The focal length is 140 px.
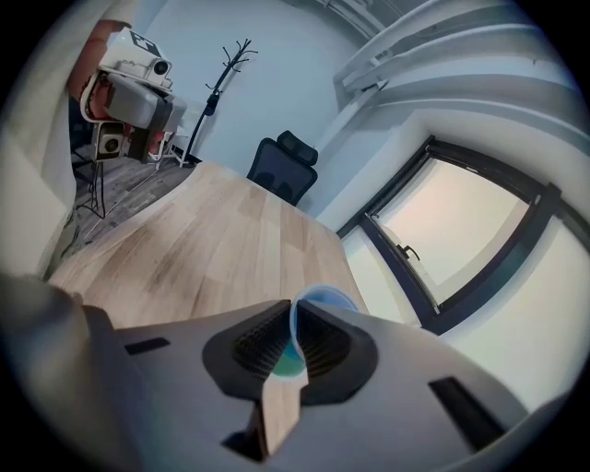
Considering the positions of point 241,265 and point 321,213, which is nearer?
point 241,265

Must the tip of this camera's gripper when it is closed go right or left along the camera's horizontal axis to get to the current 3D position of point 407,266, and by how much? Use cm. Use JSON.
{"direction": "right", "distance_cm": 62.5}

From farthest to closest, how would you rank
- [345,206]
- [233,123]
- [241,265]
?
1. [233,123]
2. [345,206]
3. [241,265]

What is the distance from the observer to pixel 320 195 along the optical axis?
122.5 centimetres

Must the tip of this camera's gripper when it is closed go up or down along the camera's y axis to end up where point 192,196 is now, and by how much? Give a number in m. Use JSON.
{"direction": "up", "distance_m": 0.143}

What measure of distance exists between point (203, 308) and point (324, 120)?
208.9cm

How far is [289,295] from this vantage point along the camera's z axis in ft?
0.972

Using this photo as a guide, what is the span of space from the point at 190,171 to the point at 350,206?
1.923 m

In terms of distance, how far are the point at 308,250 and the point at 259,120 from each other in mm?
1792

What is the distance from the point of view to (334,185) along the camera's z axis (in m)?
1.101

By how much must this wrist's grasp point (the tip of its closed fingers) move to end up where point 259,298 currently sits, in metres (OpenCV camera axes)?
(-0.061, 0.075, 0.141)

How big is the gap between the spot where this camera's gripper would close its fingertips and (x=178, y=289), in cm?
18.4

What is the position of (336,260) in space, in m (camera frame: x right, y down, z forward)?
(0.174, 0.123, 0.567)

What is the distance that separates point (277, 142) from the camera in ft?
3.082

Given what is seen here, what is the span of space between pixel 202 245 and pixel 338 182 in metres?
1.073

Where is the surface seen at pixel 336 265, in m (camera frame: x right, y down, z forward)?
(0.170, 0.136, 0.541)

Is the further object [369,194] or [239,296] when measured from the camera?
[369,194]

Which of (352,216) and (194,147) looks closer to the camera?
(352,216)

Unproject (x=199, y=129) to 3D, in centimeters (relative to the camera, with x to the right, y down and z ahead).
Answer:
(-126.3, -135.3, 138.3)

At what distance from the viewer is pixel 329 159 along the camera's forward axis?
150.1cm

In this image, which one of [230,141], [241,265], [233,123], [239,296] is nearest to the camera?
[239,296]

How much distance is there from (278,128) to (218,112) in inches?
31.67

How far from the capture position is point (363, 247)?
3.228ft

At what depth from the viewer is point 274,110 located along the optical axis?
4.497ft

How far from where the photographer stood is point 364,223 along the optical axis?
1.036 meters

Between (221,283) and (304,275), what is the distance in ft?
0.734

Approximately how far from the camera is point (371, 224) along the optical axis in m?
0.972
